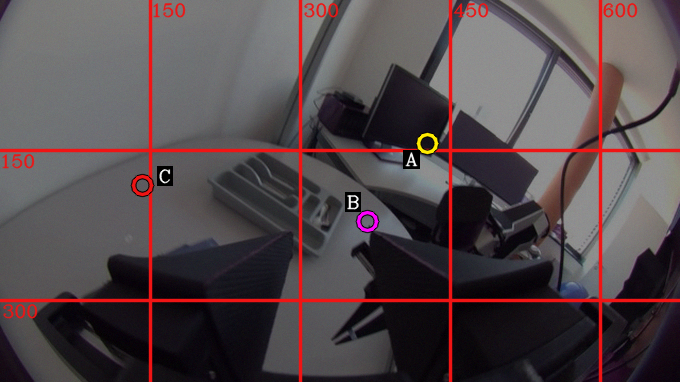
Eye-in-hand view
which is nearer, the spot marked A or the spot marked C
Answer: The spot marked C is in front.
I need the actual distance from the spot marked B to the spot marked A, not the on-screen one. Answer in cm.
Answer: Close to 99.6 centimeters.
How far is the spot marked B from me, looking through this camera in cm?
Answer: Its depth is about 83.6 centimeters.
